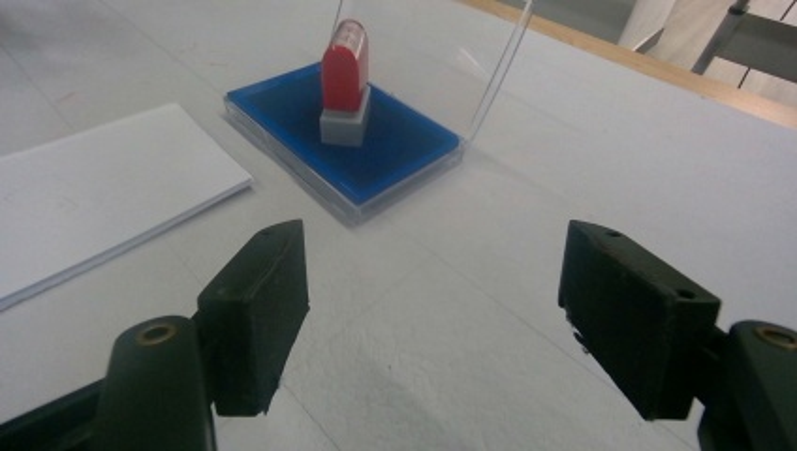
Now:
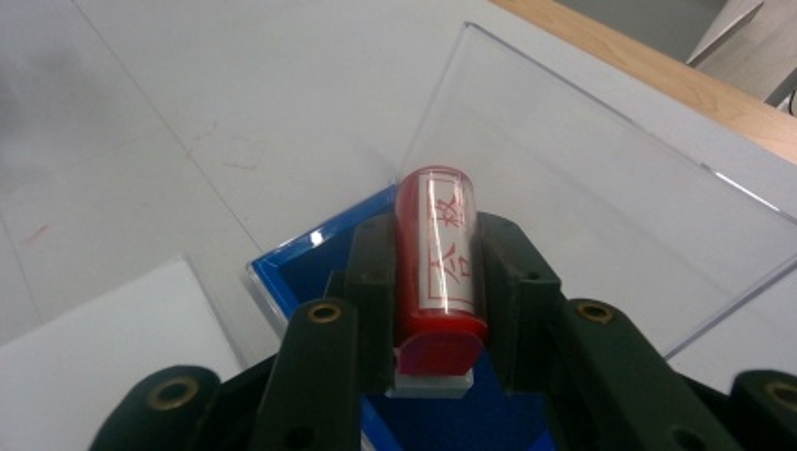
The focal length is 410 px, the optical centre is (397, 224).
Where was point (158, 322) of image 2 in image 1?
[163, 131]
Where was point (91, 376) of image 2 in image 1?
[119, 154]
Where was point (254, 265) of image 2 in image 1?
[230, 95]
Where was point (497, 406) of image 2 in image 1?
[389, 149]
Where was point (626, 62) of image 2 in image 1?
[509, 20]
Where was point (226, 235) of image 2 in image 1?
[208, 96]
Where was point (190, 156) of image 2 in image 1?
[178, 60]
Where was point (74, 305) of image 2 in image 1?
[100, 129]
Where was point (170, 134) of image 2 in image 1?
[161, 49]
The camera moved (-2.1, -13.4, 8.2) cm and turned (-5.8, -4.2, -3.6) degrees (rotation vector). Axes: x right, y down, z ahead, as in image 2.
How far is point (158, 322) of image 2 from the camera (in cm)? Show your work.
Same point in image 1: (163, 131)
Lens distortion: small
With the camera's turn undone = (163, 131) rotated by (5.8, 4.2, 3.6) degrees = (203, 77)
Shift in y = 77 − 322 = -245 px
Pixels from centre = 77 − 224 = -147 px
Depth = (focal length × move down − pixels from centre × move ahead) ÷ shift = (410 × (-13.4) − (-147) × 8.2) ÷ (-245) = (-5494 − (-1205.4)) ÷ (-245) = -4288.6 ÷ (-245) = 17.5 cm
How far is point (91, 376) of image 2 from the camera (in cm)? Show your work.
Same point in image 1: (119, 154)
Lens distortion: small
With the camera's turn undone = (119, 154) rotated by (5.8, 4.2, 3.6) degrees = (161, 98)
Shift in y = 98 − 376 = -278 px
Pixels from centre = 98 − 224 = -126 px
Depth = (focal length × move down − pixels from centre × move ahead) ÷ shift = (410 × (-13.4) − (-126) × 8.2) ÷ (-278) = (-5494 − (-1033.2)) ÷ (-278) = -4460.8 ÷ (-278) = 16.0 cm
